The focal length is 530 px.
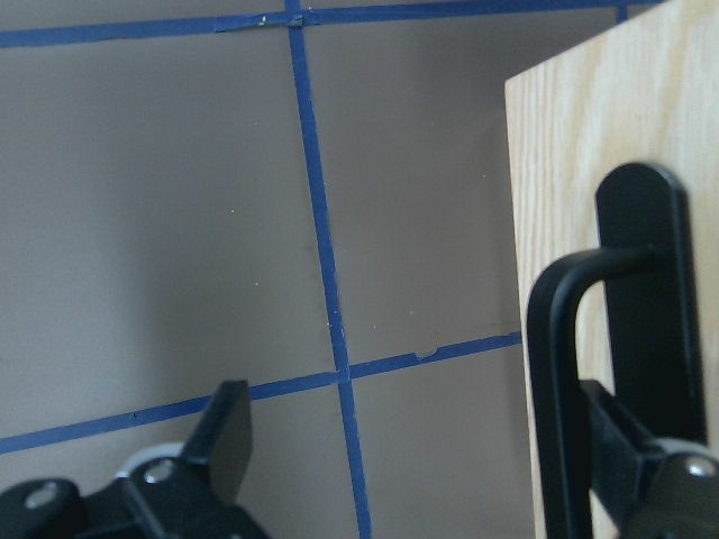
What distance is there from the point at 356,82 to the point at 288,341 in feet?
0.58

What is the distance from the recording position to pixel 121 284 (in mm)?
326

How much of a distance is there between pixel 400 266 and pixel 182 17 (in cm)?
20.7

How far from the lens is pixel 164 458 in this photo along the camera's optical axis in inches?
4.16

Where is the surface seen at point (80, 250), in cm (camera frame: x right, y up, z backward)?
(-17.5, 1.0, -31.9)

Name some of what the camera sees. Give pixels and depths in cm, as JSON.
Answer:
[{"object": "bar handle", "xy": [556, 383], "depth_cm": 13.9}, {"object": "table", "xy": [170, 225], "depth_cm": 32.8}]

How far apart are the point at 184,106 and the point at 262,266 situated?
0.11 meters

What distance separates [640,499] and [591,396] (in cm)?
3.1

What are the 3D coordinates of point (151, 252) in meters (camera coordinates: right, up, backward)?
(-0.136, 0.010, -0.327)

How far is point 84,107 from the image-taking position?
0.31m

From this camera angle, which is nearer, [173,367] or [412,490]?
[173,367]

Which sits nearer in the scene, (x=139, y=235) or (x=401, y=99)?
(x=139, y=235)

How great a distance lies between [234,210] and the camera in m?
0.34

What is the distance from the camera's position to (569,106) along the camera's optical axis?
0.737 ft

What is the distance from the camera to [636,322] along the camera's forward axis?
0.18 meters

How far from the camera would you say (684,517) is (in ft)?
0.27

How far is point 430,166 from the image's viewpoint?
1.178 feet

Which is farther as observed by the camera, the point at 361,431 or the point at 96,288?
the point at 361,431
